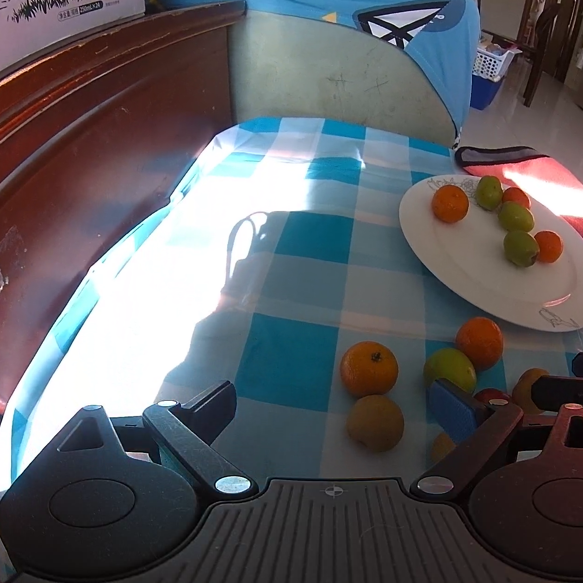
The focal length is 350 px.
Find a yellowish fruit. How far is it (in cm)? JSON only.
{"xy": [374, 422], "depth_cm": 16.2}
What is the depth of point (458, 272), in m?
0.242
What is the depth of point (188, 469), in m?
0.064
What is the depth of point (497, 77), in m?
1.288
